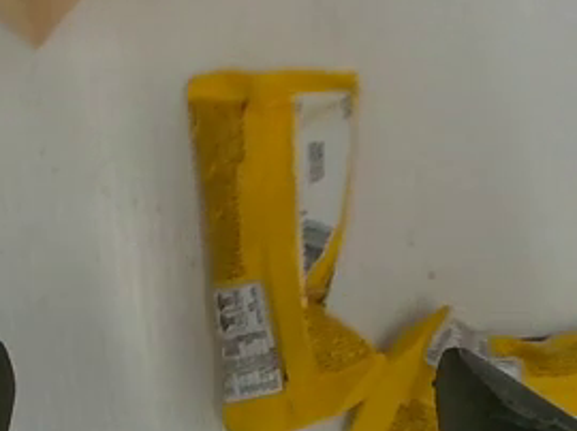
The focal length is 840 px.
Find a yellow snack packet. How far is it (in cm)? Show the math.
Location: (272, 135)
Edge pixels: (271, 72), (304, 425)
Apparent span = sqrt((304 - 271)^2 + (425 - 72)^2) = 355 px
Actual span: about 13.1 cm
Depth = focal length * actual span / apparent span = 840 * 13.1 / 355 = 31.0 cm
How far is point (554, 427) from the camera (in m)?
0.104
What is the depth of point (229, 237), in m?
0.304
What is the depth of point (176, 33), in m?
0.327
